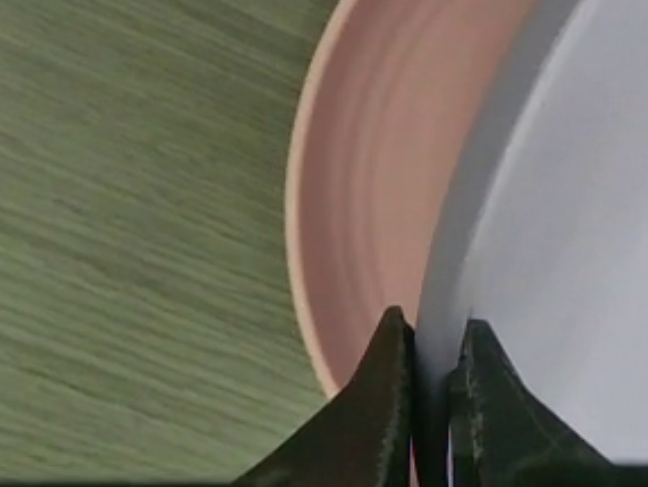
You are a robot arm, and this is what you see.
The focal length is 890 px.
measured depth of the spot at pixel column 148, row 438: 23 cm
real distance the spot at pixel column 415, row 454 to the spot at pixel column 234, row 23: 13 cm
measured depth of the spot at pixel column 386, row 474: 9 cm
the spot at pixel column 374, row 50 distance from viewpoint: 22 cm
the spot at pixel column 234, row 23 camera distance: 22 cm
